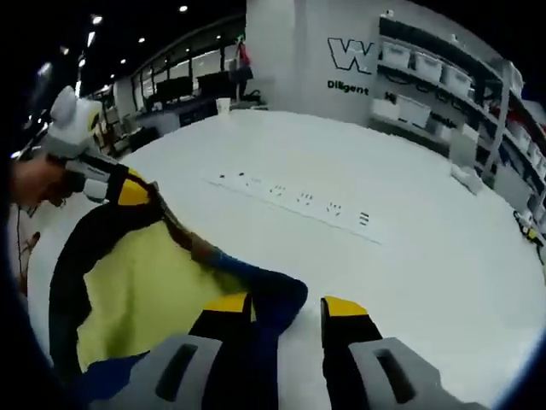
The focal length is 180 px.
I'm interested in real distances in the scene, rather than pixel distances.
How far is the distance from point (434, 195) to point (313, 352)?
0.379m

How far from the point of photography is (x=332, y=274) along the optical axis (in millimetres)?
163

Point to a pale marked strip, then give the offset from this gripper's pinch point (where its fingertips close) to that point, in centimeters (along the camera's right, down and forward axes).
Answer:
(295, 203), offset (0.6, -6.9, 11.5)

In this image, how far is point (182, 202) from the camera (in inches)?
9.43

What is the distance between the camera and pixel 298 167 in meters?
0.320

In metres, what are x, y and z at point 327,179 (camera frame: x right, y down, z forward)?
(0.074, -0.057, 0.292)

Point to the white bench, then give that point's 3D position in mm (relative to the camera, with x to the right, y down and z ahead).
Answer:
[426, 273], at (171, 71, 156)

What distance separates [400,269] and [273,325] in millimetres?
147

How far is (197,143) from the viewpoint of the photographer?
434 mm

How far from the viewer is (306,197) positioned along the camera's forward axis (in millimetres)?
253

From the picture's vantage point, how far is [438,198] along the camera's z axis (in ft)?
0.906

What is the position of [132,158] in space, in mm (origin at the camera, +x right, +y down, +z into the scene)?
(-472, -174, 401)

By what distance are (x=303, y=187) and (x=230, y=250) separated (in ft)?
0.482

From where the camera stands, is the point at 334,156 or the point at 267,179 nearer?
the point at 267,179

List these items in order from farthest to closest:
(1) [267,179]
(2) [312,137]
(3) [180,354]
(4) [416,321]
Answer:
(2) [312,137], (1) [267,179], (4) [416,321], (3) [180,354]

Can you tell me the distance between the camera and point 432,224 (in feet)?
0.719

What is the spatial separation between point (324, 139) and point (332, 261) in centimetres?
38.0

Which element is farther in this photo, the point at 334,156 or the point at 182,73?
the point at 182,73

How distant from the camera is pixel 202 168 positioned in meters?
0.316
